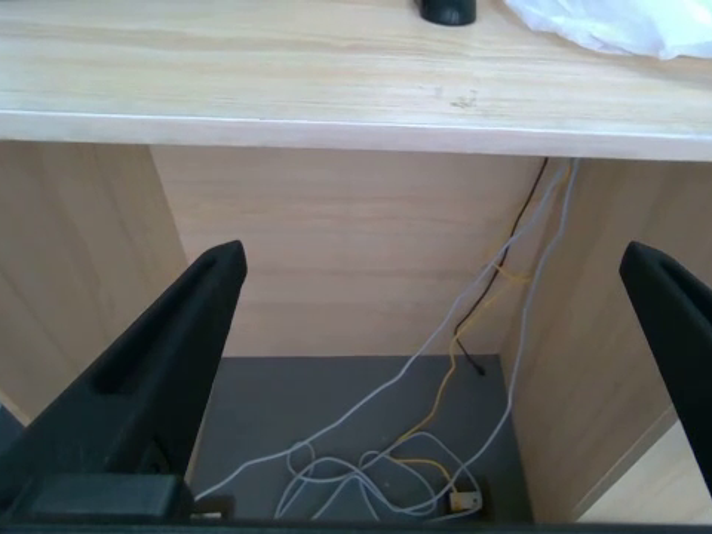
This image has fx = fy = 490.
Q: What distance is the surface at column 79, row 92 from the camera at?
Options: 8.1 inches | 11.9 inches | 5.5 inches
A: 11.9 inches
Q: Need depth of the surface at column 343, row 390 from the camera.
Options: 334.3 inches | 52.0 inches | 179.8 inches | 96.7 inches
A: 52.0 inches
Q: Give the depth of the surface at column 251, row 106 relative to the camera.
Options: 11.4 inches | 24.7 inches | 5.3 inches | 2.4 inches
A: 11.4 inches
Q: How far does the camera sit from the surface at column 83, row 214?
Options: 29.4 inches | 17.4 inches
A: 29.4 inches
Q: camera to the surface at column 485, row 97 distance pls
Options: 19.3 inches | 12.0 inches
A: 12.0 inches
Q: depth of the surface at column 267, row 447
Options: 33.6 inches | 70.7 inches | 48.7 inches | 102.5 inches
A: 48.7 inches
